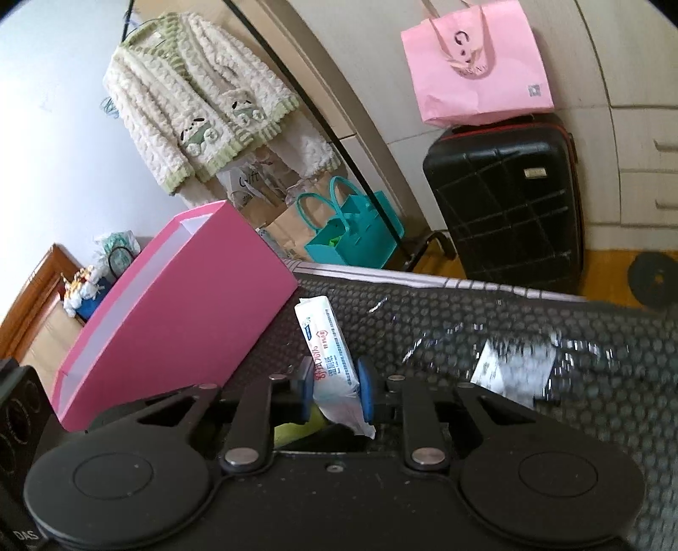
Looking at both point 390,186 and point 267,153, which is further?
point 267,153

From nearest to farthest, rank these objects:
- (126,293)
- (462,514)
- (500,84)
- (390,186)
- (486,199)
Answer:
(462,514) < (126,293) < (500,84) < (486,199) < (390,186)

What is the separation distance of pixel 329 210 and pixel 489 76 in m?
0.78

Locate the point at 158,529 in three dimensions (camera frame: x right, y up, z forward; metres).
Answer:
(-0.027, -0.035, 0.032)

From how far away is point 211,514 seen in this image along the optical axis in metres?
0.04

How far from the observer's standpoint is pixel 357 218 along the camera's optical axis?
1.00 meters

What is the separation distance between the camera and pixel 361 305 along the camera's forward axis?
0.24 meters

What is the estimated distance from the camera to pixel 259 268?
28.1 cm

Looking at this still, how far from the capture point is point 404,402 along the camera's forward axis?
0.271 ft

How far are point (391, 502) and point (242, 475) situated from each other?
27 millimetres

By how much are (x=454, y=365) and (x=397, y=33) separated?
835mm

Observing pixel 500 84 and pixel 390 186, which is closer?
pixel 500 84

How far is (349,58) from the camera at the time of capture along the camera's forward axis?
719mm

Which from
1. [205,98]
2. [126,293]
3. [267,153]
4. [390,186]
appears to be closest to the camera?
[126,293]

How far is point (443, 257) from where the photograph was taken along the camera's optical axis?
1.11 metres

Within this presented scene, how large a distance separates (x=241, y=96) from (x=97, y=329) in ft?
3.04

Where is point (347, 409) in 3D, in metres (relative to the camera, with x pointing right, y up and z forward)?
(0.007, -0.056, 0.149)

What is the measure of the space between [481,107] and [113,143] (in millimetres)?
1551

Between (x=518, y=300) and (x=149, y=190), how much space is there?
1639 mm

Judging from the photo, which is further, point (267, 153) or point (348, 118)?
point (267, 153)

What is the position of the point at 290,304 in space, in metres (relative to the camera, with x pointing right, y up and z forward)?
(-0.041, -0.009, 0.300)

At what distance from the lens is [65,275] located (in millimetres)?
1072

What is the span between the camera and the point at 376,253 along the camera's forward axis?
1051mm
